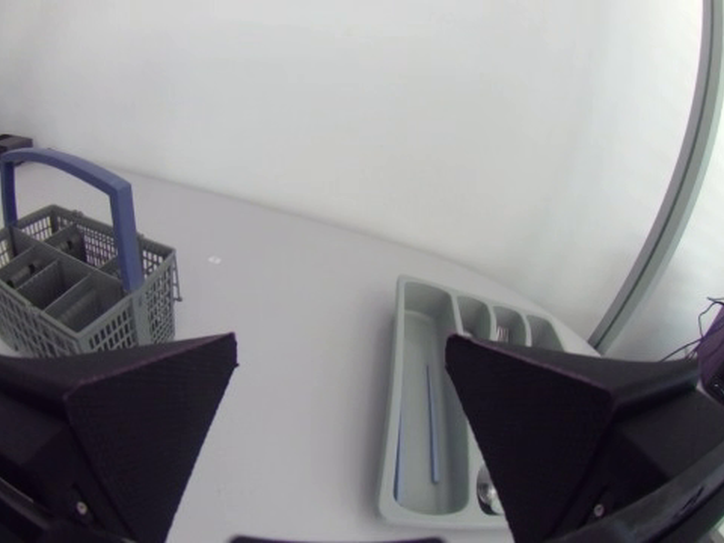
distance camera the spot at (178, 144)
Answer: 0.699m
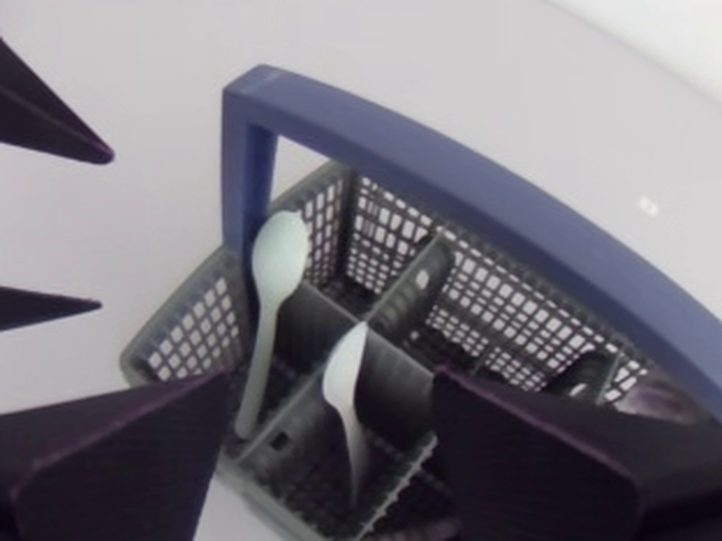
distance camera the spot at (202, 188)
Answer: 0.372m
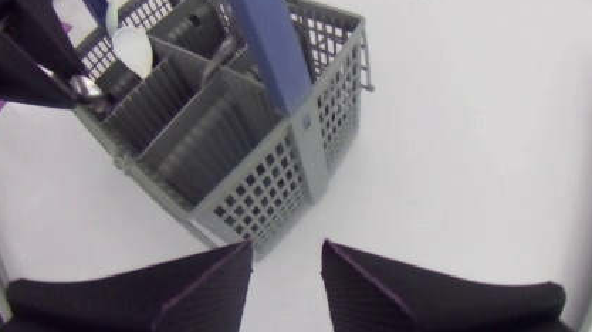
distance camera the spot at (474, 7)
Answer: 0.338m
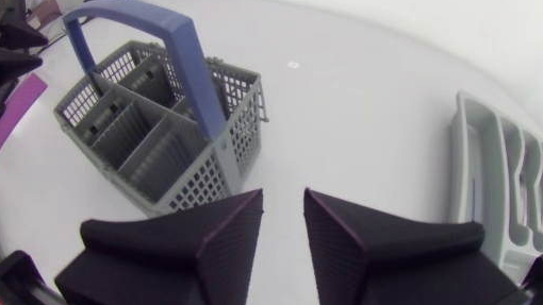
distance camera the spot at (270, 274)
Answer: 0.227m
